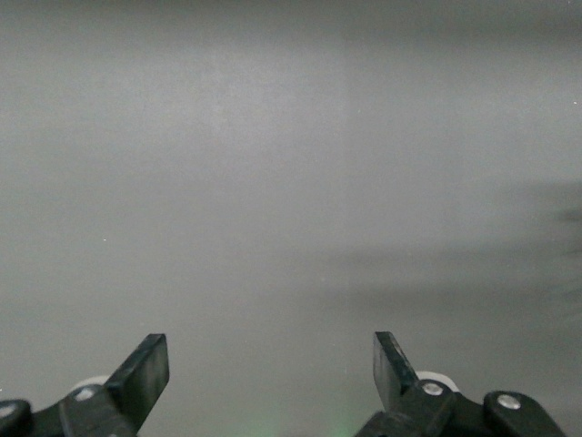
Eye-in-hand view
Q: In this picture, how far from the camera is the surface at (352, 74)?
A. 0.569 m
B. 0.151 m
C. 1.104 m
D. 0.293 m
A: A
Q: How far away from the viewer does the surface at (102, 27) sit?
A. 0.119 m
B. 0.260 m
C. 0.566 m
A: C
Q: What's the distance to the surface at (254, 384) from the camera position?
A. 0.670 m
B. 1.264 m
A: A
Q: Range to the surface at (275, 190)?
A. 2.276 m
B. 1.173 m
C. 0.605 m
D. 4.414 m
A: C
